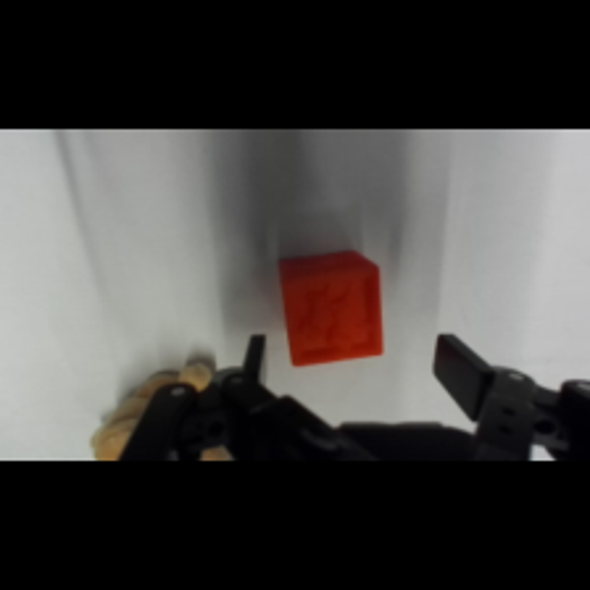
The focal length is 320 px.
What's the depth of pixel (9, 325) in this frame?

About 8.5 in from the camera.

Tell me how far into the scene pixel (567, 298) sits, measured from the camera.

9.5 in from the camera.

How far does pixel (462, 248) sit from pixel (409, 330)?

That's roughly 2.7 in.

